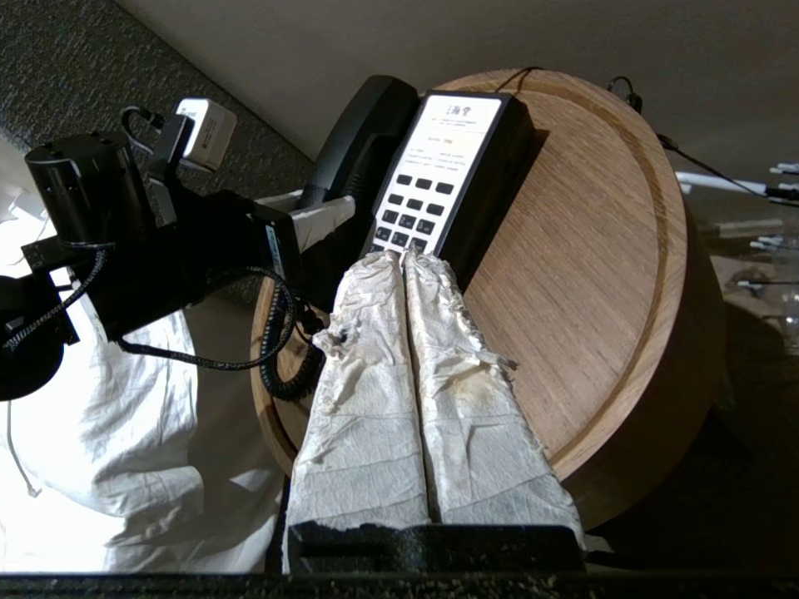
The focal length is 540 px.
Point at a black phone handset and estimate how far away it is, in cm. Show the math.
Location: (369, 131)
Edge pixels: (313, 174), (375, 200)
Size in the image = sqrt((375 - 313)**2 + (200 - 174)**2) = 67 px
Actual size ~ 5.7 cm
Distance = focal length * actual size / size in the image = 540 * 5.7 / 67 = 45.9 cm
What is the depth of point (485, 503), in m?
0.075
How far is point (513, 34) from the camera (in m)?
0.551
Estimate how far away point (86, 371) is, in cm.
65.4
